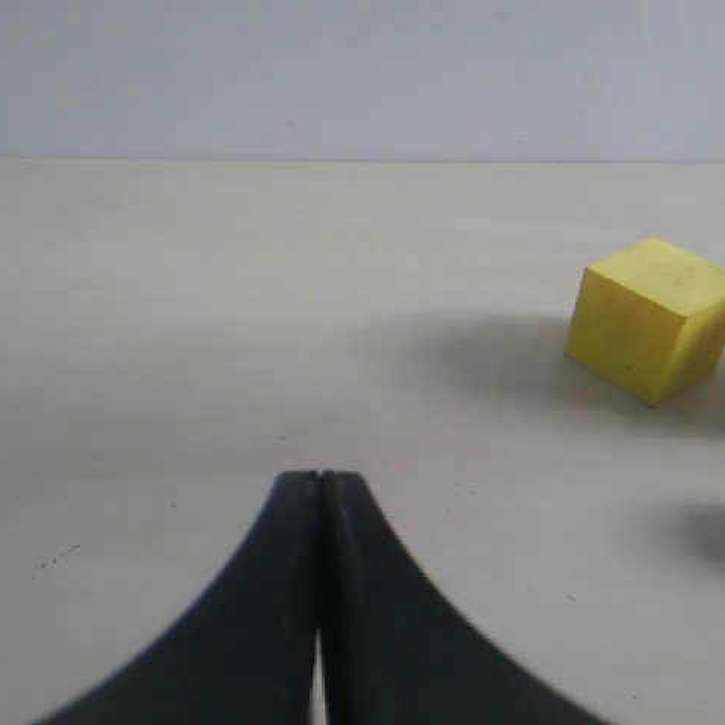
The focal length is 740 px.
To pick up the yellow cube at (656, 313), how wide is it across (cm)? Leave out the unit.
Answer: 8.4
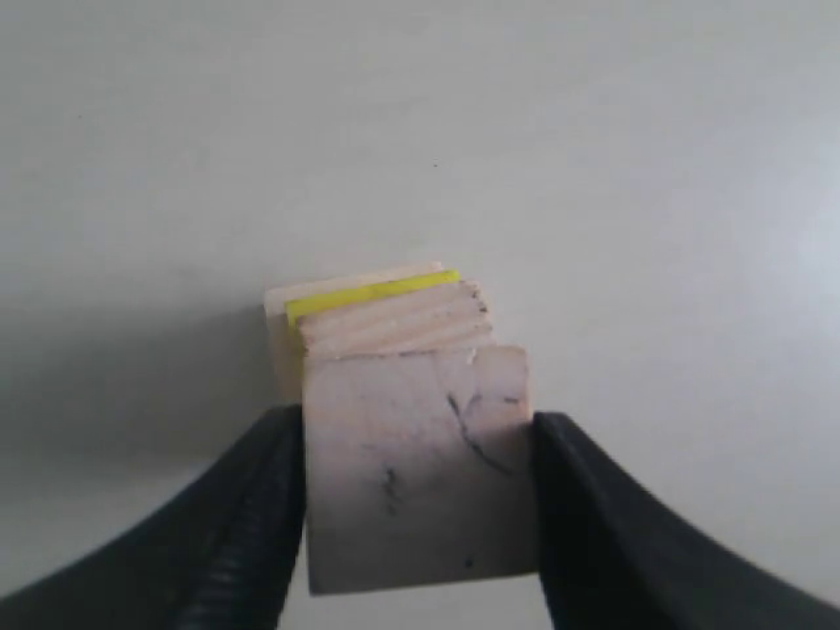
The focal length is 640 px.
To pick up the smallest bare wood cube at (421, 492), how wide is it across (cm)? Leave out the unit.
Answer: 3.7
